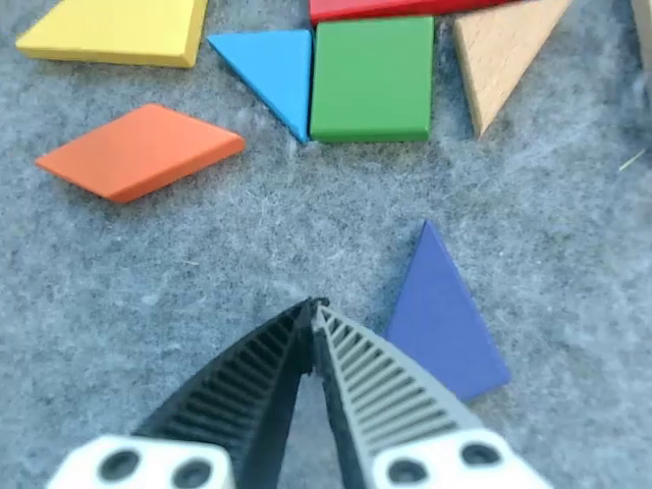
What distance separates pixel (168, 119) from the camera?
A. 29.4 centimetres
B. 59.8 centimetres
C. 121.7 centimetres
D. 14.5 centimetres
-> D
What distance separates pixel (137, 117) from the camera?
A. 7.5 centimetres
B. 14.7 centimetres
-> B
What distance separates pixel (240, 29) from the camera?
A. 15.2 centimetres
B. 52.9 centimetres
C. 23.1 centimetres
D. 34.9 centimetres
-> A
